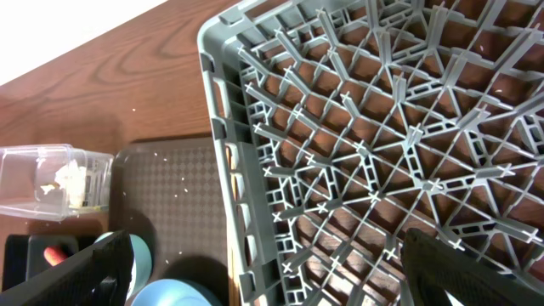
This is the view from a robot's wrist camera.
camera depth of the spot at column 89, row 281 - 2.9 in
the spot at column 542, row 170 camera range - 10.8 in
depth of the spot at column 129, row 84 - 22.5 in
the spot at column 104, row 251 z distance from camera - 3.1 in
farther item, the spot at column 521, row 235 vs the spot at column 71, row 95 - the spot at column 71, row 95
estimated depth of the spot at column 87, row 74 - 25.1 in
